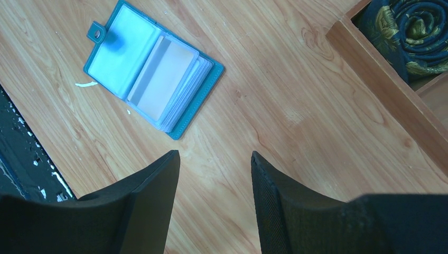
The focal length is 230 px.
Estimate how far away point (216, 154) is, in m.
0.270
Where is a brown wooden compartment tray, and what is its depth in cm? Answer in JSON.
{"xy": [417, 108], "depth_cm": 18.7}
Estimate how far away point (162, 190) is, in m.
0.107
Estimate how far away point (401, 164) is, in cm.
23.4
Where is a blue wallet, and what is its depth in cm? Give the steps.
Pixel: (153, 70)
Edge pixels: (88, 30), (201, 104)
Size in pixels = sqrt((201 - 88)^2 + (104 - 30)^2) = 135 px
Physical size: about 16.1 cm
Distance = focal length * physical size / size in pixels = 230 * 16.1 / 135 = 27.4 cm
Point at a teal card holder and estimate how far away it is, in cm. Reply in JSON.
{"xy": [97, 32], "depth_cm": 25.9}
